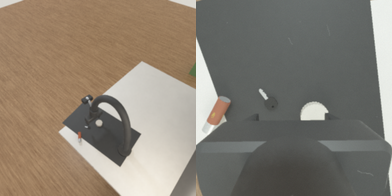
Camera distance of the key @ (269, 101)? [inches] Format: JSON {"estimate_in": 9.0}
what is distance of the battery @ (216, 114) to the camera
[inches] Format: JSON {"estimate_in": 8.6}
What depth would a depth sensor at the camera report for the cap @ (313, 111)? [inches] Format: JSON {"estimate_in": 8.6}
